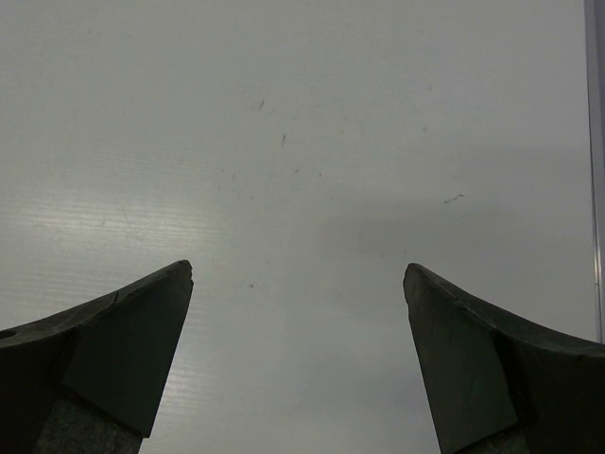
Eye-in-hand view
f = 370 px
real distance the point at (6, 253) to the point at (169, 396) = 169 mm
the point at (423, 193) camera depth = 304 mm
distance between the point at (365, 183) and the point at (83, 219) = 226 mm
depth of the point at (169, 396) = 273 mm
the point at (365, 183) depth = 304 mm
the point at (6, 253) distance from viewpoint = 285 mm
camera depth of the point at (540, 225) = 303 mm
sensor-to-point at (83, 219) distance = 291 mm
